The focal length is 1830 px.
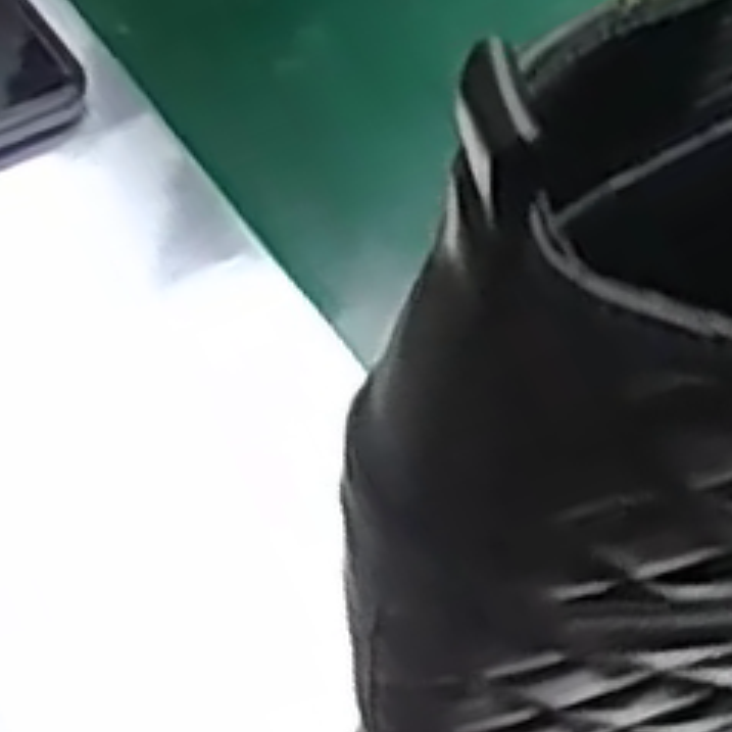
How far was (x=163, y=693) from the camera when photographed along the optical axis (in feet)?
3.61

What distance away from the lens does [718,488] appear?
23.4 centimetres

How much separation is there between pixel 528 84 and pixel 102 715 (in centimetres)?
93.9

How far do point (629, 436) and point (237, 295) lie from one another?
2.545 feet

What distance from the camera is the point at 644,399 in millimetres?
219

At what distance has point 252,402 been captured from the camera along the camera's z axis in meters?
1.03

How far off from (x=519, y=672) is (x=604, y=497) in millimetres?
62

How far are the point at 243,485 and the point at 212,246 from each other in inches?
5.97

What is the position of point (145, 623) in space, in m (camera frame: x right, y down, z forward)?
(-0.131, 0.152, 1.090)

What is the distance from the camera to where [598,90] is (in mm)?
239

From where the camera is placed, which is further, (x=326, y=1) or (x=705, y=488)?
(x=326, y=1)

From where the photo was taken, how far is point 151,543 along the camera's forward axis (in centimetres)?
107.3

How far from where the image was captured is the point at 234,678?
1.09 m

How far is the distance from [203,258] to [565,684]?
697 millimetres

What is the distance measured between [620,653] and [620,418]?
0.234ft

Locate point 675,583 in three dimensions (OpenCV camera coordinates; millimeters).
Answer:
(42, 30, 260)

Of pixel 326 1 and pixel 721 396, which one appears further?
pixel 326 1

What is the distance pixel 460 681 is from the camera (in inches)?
11.67

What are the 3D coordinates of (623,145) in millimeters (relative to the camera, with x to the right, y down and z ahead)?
(35, -30, 253)

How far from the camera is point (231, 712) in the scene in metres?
1.10
